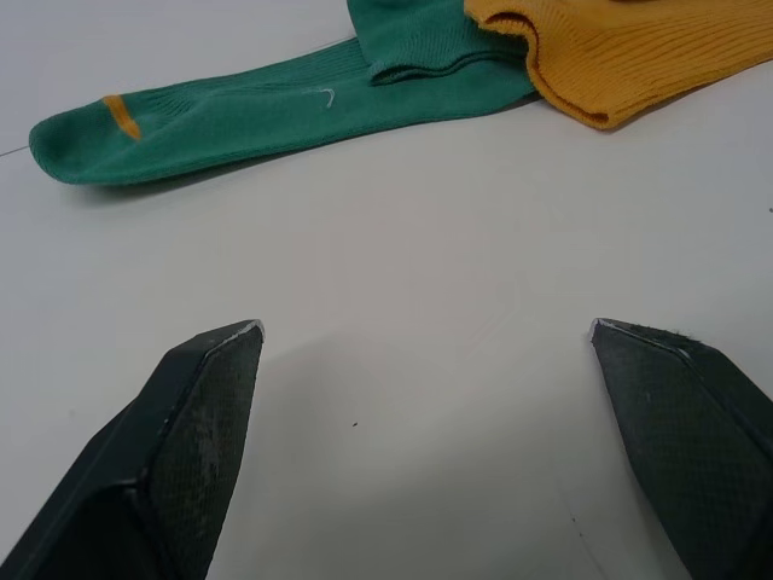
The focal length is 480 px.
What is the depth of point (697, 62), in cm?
15.6
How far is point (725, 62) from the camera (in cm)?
15.5
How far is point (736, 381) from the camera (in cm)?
6.5
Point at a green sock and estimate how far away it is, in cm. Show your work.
Location: (417, 65)
Opposite edges: (30, 134), (509, 39)
Span in the image = √((509 − 30)² + (134 − 39)²) = 488 px
True span ≈ 18.3 cm
Distance from the camera = focal length × true span / span in the image = 480 × 18.3 / 488 = 18.0 cm
